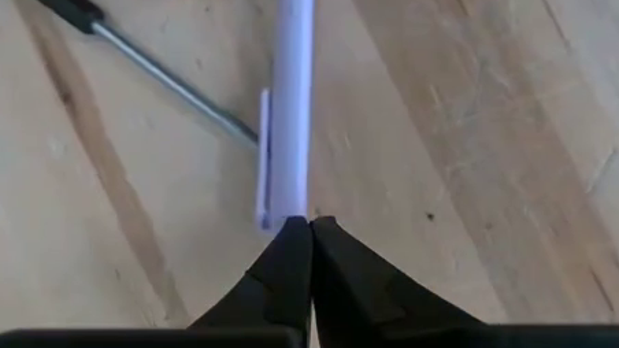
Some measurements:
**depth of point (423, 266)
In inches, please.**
4.7 inches

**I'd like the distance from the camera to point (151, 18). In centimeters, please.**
11.7 centimeters

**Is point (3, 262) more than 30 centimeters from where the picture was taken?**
no

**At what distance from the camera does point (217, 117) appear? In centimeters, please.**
11.9 centimeters

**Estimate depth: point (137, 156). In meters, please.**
0.124 meters

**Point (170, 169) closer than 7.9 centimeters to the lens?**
no

